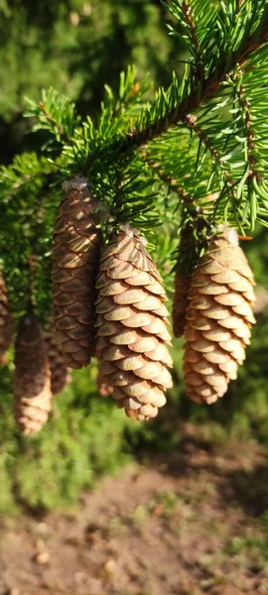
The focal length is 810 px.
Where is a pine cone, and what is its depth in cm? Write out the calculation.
Location: (132, 326)
Endpoints: (124, 225), (142, 419)
Size in pixels = √((142 - 124)² + (419 - 225)²) = 195 px
Physical size ≈ 8.3 cm
Distance = focal length · physical size / size in pixels = 810 · 8.3 / 195 = 34.5 cm
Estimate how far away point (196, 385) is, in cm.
38.1
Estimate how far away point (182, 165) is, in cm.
39.4
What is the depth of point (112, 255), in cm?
34.7
